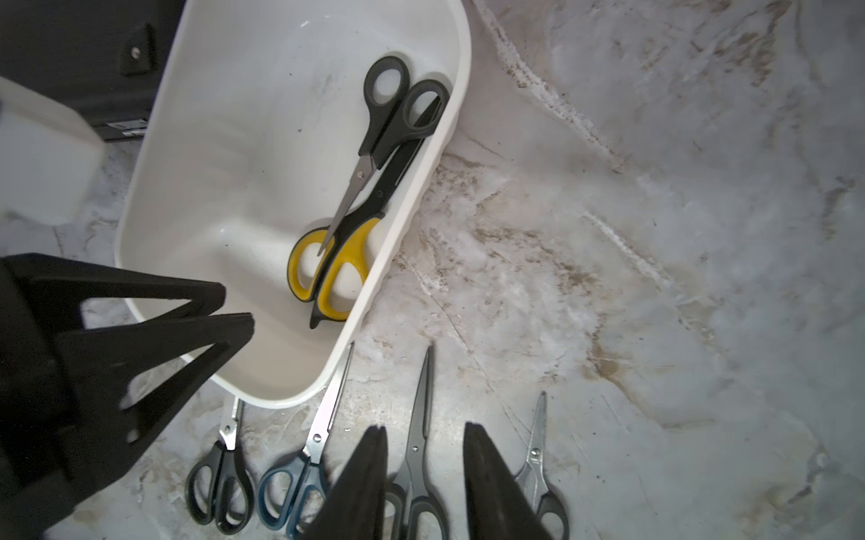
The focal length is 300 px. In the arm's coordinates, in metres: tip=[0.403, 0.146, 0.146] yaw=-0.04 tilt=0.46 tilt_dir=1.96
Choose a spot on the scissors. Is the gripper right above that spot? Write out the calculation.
Scissors: at (223, 460)
Going straight down, the gripper lands at: (463, 333)
Gap right in the image ≈ -0.212 m
Gap up in the image ≈ -0.121 m
Image right, in the arm's axes = (cos(yaw), sin(yaw)) = (cos(-0.04), sin(-0.04)) = (0.999, -0.040)
Image up, in the arm's axes = (-sin(yaw), cos(yaw)) = (0.040, 0.999)
Move = gap right × image right + gap up × image up = -0.212 × (0.999, -0.040) + (-0.121) × (0.040, 0.999) = (-0.217, -0.112) m
New position = tip + move = (0.403, 0.146) + (-0.217, -0.112) = (0.186, 0.034) m
Length of the move = √((-0.217)² + (-0.112)²) = 0.244 m
Lined up (within 0.02 m)? 0.244 ≥ 0.02, so no
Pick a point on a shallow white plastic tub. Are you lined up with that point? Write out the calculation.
Shallow white plastic tub: at (257, 130)
Going straight down, the gripper lands at: (463, 333)
Gap right in the image ≈ -0.158 m
Gap up in the image ≈ 0.141 m
Image right, in the arm's axes = (cos(yaw), sin(yaw)) = (cos(-0.04), sin(-0.04)) = (0.999, -0.040)
Image up, in the arm's axes = (-sin(yaw), cos(yaw)) = (0.040, 0.999)
Move = gap right × image right + gap up × image up = -0.158 × (0.999, -0.040) + 0.141 × (0.040, 0.999) = (-0.152, 0.147) m
New position = tip + move = (0.403, 0.146) + (-0.152, 0.147) = (0.251, 0.293) m
Length of the move = √((-0.152)² + 0.147²) = 0.211 m
Lined up (within 0.02 m)? 0.211 ≥ 0.02, so no
